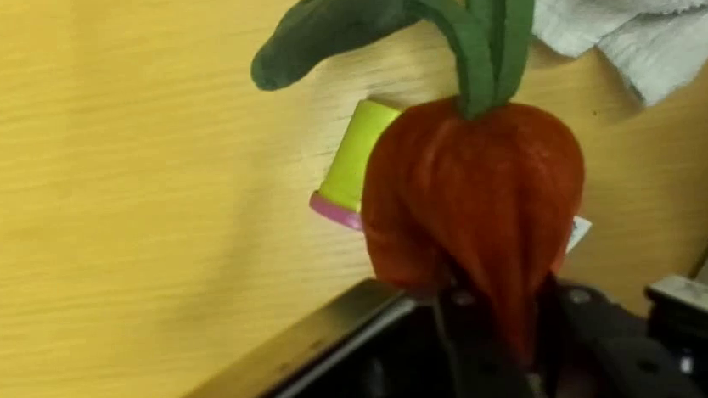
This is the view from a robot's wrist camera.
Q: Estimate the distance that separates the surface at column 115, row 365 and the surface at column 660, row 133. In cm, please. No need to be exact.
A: 32 cm
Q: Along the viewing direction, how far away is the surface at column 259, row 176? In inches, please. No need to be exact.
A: 13 in
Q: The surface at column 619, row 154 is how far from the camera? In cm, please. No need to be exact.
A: 30 cm
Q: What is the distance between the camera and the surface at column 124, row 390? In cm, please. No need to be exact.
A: 37 cm
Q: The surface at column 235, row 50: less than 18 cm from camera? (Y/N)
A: N
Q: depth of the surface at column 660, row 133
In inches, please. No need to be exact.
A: 12 in
